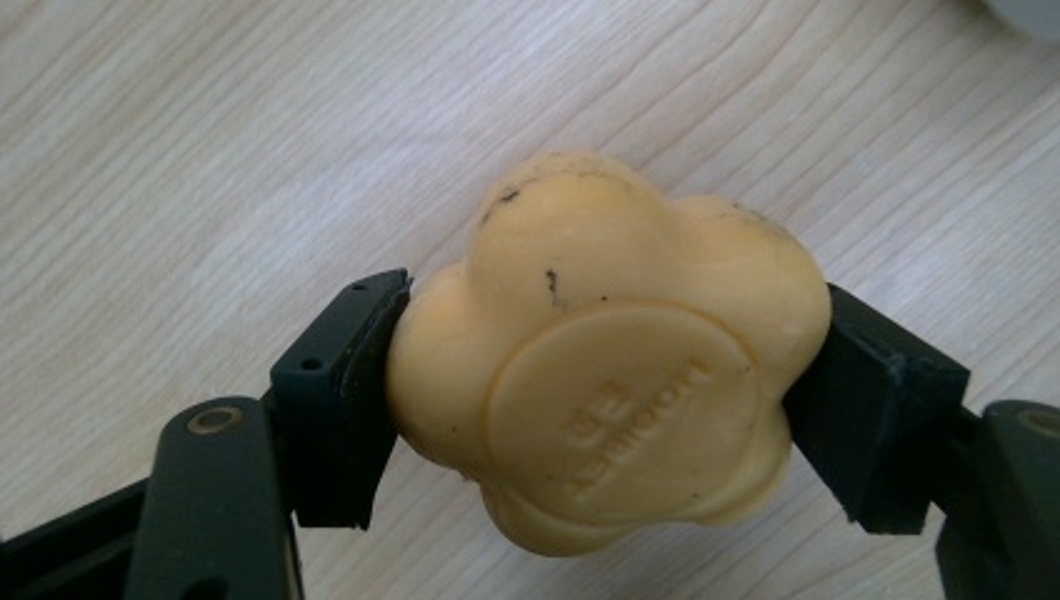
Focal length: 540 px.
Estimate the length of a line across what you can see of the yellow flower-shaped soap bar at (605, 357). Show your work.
True size ≈ 5.3 cm
Edge pixels: (536, 552), (662, 198)
Size in pixels = √((662 − 536)² + (552 − 198)²) = 376 px
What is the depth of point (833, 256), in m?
0.13
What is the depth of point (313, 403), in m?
0.07
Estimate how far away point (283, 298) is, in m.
0.13
